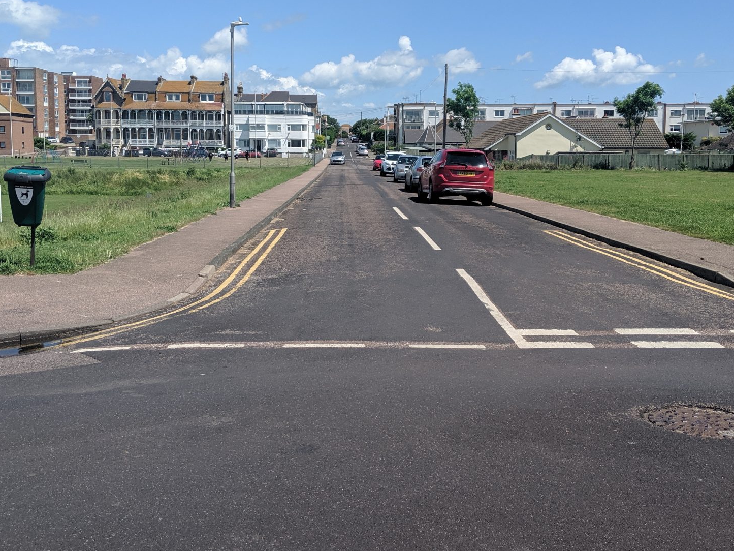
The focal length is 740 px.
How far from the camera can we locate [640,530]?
3921 millimetres

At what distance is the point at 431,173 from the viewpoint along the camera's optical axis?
27004mm

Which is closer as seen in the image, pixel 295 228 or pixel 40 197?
pixel 40 197

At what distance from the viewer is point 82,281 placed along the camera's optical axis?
10.2 metres

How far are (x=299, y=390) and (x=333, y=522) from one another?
2.16 meters

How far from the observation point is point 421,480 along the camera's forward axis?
444 cm

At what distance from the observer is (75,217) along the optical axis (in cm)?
2033

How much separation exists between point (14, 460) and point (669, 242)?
44.3 ft

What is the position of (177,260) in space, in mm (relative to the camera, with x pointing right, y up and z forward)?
(-3213, 257, 12385)

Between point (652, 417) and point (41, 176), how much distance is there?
9.12 m

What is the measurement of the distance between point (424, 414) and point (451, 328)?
288cm

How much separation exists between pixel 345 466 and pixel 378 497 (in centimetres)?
43

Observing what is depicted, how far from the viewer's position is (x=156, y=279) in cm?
1065

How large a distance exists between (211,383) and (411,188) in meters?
29.8

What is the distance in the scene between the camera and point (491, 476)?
4502mm

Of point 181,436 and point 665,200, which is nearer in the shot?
point 181,436

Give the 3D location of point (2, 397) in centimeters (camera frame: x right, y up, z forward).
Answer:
(-289, -96, 583)

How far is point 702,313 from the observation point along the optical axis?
9.16 metres

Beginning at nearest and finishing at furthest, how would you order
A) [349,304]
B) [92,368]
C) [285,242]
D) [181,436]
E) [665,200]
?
[181,436], [92,368], [349,304], [285,242], [665,200]

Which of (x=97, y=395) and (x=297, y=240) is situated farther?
(x=297, y=240)

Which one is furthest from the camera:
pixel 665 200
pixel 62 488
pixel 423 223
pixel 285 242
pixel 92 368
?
pixel 665 200

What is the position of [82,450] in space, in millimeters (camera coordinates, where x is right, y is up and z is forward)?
(-1848, -1130, 4807)

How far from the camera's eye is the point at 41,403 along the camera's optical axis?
5.72 metres
